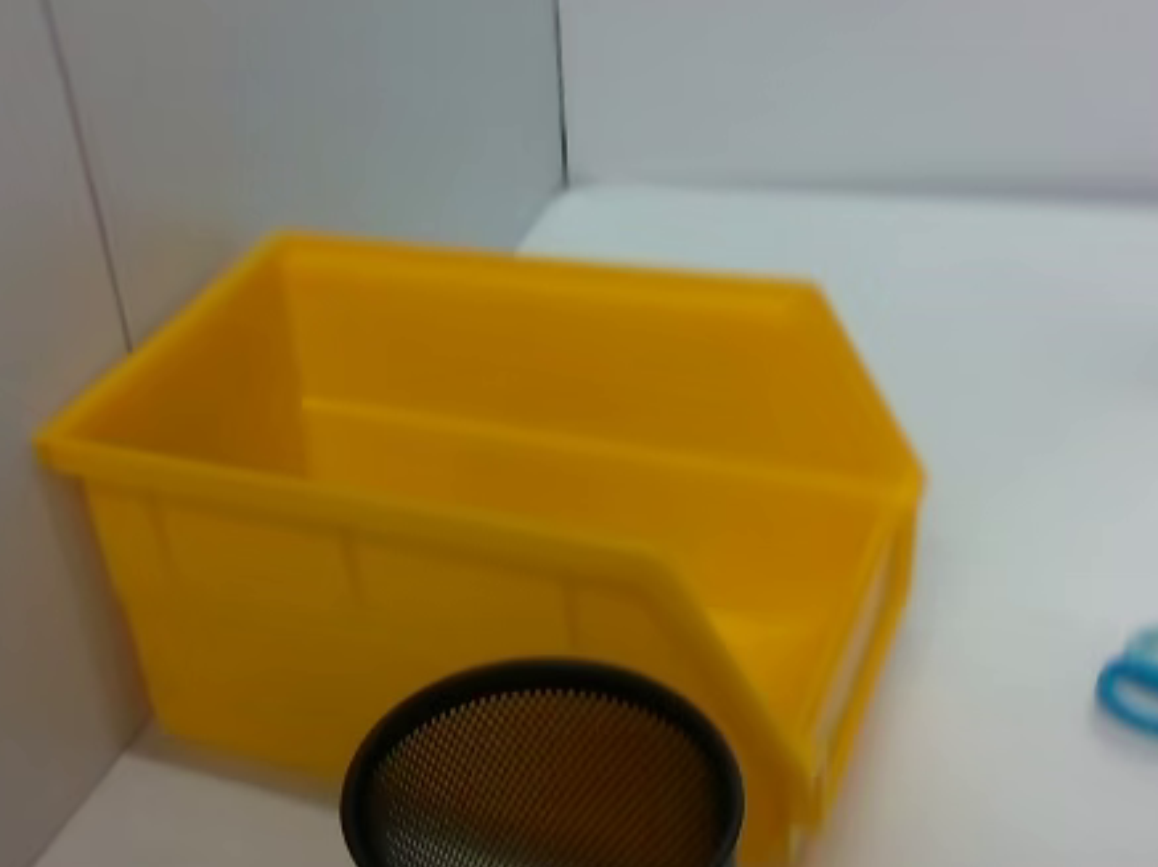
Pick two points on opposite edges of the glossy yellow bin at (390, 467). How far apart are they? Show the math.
Real size ≈ 25.7 cm
Edge pixels: (52, 422), (902, 601)
Size in pixels = √((902 - 52)² + (601 - 422)²) = 869 px
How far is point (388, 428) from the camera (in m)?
0.558
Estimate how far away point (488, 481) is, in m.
0.549
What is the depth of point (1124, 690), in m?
0.491
